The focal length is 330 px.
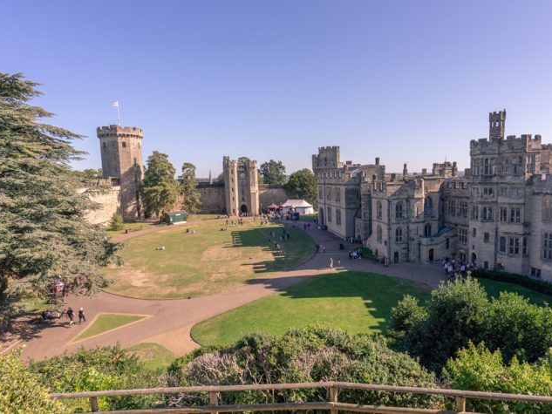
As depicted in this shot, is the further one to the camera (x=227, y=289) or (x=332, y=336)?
(x=227, y=289)

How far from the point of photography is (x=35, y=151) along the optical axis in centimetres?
2386

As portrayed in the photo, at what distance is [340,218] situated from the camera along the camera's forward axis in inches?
2047

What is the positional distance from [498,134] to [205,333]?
3128 centimetres

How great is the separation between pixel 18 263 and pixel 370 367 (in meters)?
23.0

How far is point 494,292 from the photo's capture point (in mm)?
26729

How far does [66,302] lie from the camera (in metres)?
29.7

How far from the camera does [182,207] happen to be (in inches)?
3129

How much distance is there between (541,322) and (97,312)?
29.9 metres

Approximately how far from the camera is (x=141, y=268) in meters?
40.1

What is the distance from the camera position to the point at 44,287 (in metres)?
21.9

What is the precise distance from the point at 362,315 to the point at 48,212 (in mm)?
22334

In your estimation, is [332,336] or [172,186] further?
[172,186]

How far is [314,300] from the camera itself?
27.5 metres

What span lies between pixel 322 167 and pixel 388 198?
24.5m

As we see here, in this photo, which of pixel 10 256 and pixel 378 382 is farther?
pixel 10 256

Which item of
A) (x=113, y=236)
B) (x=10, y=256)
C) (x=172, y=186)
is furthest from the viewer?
(x=172, y=186)

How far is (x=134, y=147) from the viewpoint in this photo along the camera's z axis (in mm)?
73254

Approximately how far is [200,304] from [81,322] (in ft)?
28.0

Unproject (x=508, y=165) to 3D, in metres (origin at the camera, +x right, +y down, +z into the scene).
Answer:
(21.87, -3.91, 28.94)

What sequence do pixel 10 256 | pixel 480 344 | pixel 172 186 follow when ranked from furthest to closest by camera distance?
pixel 172 186 → pixel 10 256 → pixel 480 344

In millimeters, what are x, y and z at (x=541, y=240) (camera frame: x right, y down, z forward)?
(23476, 2943, 27056)

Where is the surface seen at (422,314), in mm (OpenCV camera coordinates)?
(7809, 5696, 16778)
